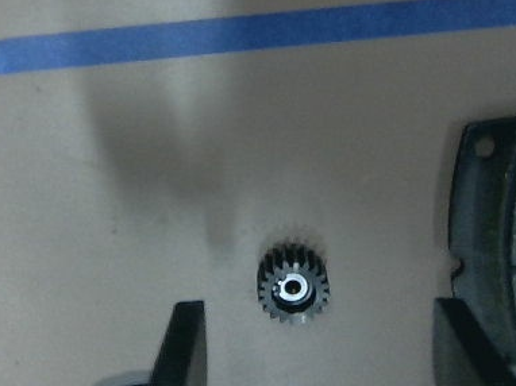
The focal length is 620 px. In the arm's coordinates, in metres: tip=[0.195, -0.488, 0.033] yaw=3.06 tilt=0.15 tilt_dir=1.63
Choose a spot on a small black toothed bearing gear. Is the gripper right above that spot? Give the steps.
Small black toothed bearing gear: pixel (291, 274)
Where the gripper would land: (307, 265)
Error right in the picture ≈ -0.006 m
Error up in the picture ≈ -0.003 m
Picture right, in the arm's axes = (cos(yaw), sin(yaw)) = (cos(3.06), sin(3.06)) = (-0.997, 0.082)
Picture up, in the arm's axes = (-sin(yaw), cos(yaw)) = (-0.082, -0.997)
Move = error right · picture right + error up · picture up = -0.006 · (-0.997, 0.082) + (-0.003) · (-0.082, -0.997) = (0.006, 0.002) m
New position = tip + move = (0.195, -0.488) + (0.006, 0.002) = (0.201, -0.486) m
Distance to move = √(0.006² + 0.002²) = 0.006 m
Lined up (within 0.02 m)? 0.006 < 0.02, so yes
